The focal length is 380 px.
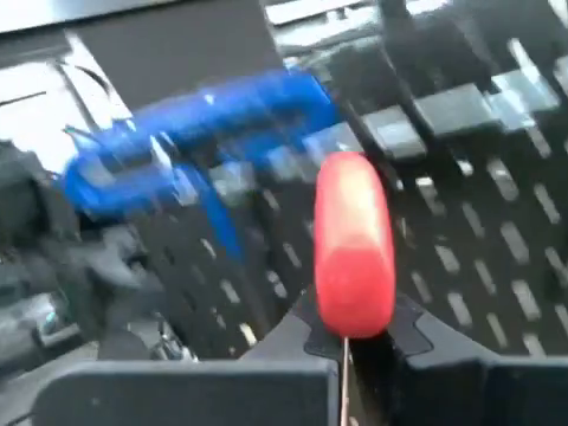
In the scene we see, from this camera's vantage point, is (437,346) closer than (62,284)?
Yes

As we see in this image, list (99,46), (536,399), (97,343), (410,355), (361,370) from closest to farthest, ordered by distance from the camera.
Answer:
(536,399) → (410,355) → (361,370) → (97,343) → (99,46)

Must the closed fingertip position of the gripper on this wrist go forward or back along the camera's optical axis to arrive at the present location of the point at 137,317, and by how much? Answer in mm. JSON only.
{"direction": "forward", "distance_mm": 148}

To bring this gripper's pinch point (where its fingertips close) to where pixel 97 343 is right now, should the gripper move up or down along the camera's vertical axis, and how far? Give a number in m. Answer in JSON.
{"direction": "down", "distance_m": 0.065}

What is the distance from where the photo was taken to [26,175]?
0.306 meters

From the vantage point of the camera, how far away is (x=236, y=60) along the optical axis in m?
3.301

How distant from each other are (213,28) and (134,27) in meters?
0.616

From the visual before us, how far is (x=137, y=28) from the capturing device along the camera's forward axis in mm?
3075

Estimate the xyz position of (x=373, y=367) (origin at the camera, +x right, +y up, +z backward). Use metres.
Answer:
(0.017, -0.030, -0.072)

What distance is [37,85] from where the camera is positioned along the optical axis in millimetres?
2791

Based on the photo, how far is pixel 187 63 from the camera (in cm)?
319.0

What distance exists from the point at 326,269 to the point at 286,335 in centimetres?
1.3

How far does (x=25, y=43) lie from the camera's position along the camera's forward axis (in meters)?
2.793

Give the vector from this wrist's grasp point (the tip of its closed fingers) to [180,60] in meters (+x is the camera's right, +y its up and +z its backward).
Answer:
(-0.856, 1.259, -3.063)

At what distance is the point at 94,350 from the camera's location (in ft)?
0.846

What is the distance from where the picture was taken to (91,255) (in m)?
0.279

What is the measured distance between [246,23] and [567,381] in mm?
3685

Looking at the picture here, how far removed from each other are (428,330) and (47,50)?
347.7 cm

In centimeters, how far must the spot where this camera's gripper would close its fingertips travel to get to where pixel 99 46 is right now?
345.9

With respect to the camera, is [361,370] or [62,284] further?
[62,284]

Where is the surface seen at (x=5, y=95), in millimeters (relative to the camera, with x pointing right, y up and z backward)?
(-1901, 806, -2726)

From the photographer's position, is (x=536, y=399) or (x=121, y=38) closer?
(x=536, y=399)

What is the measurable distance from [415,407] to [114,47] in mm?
3504

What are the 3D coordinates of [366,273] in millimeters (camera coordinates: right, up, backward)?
(14, -10, -64)

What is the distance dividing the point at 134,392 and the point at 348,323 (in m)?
0.039

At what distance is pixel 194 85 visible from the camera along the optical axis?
321.1 centimetres

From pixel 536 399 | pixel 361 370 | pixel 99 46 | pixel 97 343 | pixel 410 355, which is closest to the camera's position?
pixel 536 399
